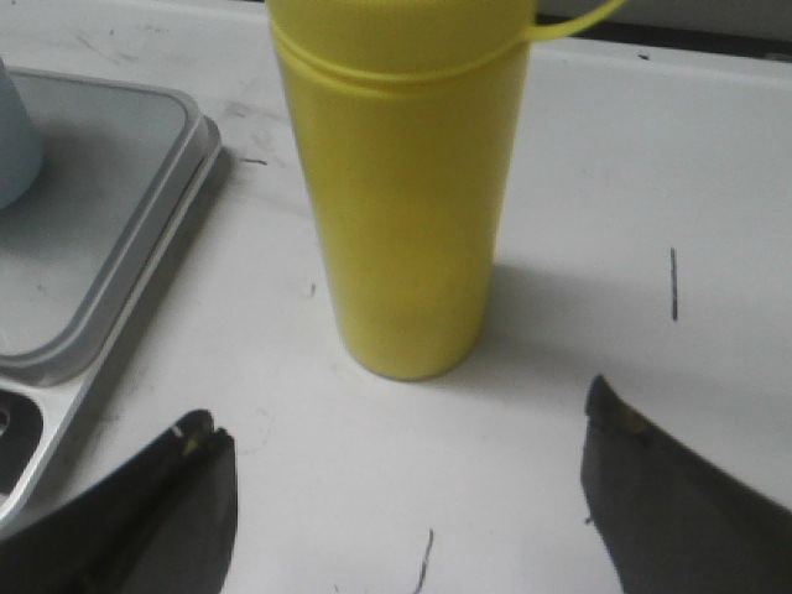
Should someone behind the camera, looking the same way, grab the scale located at <130, 149> with their right or left hand if they want to reach across their body?
Options: left | right
=> right
Which half of the photo would you search to find the part of the scale located at <130, 149>, left or right?
Options: left | right
=> left
